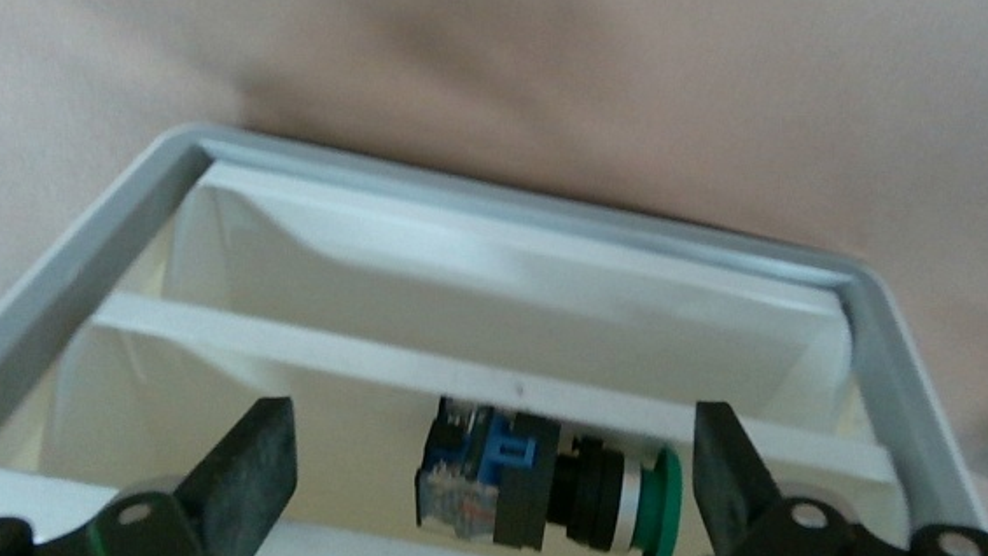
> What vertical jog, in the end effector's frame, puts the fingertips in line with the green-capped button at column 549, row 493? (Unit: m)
Down by 0.032 meters
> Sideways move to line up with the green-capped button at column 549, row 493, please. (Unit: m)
Right by 0.014 meters
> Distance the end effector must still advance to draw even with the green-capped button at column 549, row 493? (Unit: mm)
31 millimeters
